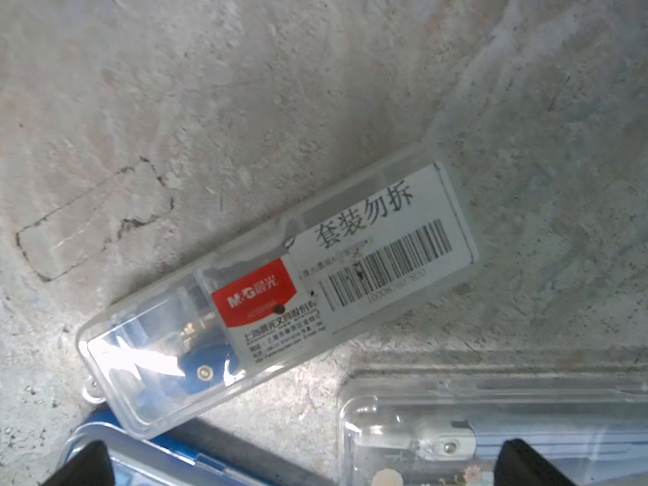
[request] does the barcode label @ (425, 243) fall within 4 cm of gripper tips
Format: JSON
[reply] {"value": false}
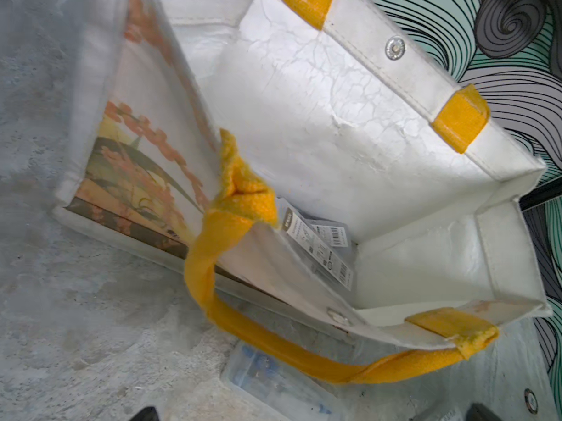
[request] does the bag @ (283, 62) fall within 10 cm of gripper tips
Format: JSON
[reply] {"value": false}
